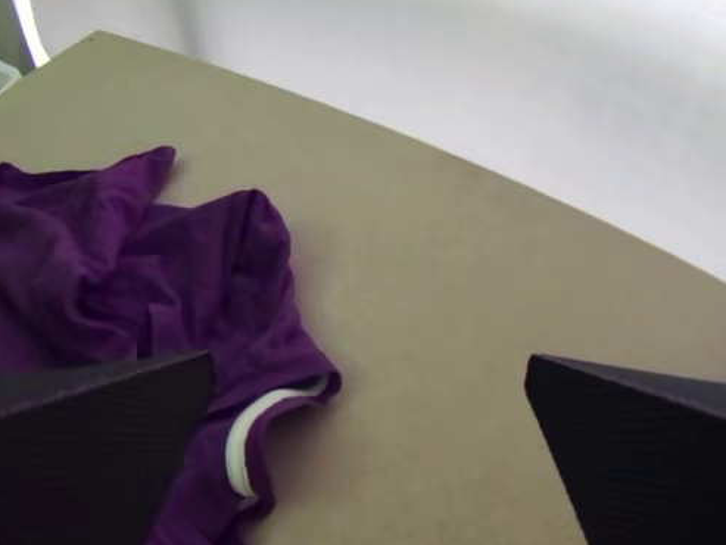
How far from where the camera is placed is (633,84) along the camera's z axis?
375 millimetres

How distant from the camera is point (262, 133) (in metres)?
0.46

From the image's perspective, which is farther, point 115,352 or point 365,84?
point 365,84

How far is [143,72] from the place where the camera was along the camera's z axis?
0.53m

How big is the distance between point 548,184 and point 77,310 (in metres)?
0.45

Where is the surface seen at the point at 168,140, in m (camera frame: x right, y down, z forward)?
(-0.189, -0.125, 0.454)

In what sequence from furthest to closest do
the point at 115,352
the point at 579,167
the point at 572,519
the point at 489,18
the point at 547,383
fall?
1. the point at 579,167
2. the point at 489,18
3. the point at 115,352
4. the point at 572,519
5. the point at 547,383

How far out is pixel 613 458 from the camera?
72 millimetres

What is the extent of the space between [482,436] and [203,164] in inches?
12.73

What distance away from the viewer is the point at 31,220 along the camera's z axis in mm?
317

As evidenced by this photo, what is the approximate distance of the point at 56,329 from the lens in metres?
0.29

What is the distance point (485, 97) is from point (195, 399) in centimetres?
45.6

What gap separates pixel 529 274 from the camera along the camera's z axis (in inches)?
14.01

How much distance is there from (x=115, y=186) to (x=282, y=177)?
0.459 feet

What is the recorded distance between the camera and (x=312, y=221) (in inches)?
15.31

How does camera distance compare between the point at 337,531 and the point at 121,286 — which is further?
the point at 121,286

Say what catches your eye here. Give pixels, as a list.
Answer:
- curved white band [240,445]

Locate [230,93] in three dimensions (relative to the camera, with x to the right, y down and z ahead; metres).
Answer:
(-0.141, -0.187, 0.498)
